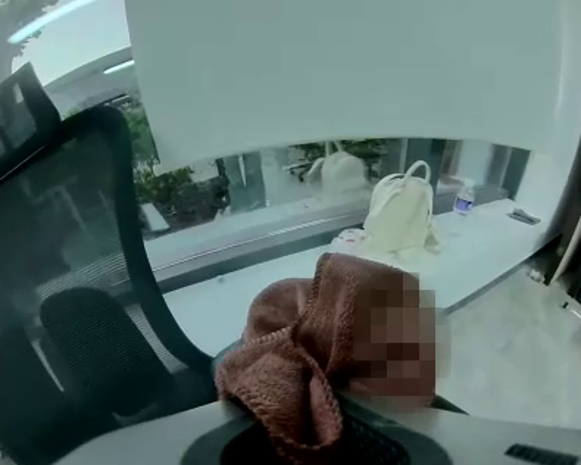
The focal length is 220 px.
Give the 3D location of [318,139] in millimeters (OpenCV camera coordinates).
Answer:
(61, -215, 503)

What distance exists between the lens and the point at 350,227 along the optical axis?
791 mm

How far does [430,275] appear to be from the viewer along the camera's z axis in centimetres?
61.7

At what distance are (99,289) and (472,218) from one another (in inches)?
51.28

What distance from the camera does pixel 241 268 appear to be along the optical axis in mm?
702

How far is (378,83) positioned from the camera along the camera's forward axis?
1.558 ft

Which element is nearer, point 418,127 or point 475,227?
point 418,127

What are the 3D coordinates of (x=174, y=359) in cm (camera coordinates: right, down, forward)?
(-18.1, 18.5, 28.1)

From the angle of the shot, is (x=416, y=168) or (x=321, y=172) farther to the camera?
(x=321, y=172)

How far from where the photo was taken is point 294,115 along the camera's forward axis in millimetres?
468

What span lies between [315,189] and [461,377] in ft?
3.287

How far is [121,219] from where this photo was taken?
292 mm

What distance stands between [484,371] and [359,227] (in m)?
0.803

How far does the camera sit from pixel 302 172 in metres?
1.009

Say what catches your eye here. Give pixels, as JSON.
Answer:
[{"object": "cloth", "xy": [303, 353]}]

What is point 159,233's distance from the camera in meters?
1.016

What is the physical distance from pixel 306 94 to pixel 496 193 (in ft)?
4.449

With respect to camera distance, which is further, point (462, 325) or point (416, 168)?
point (462, 325)
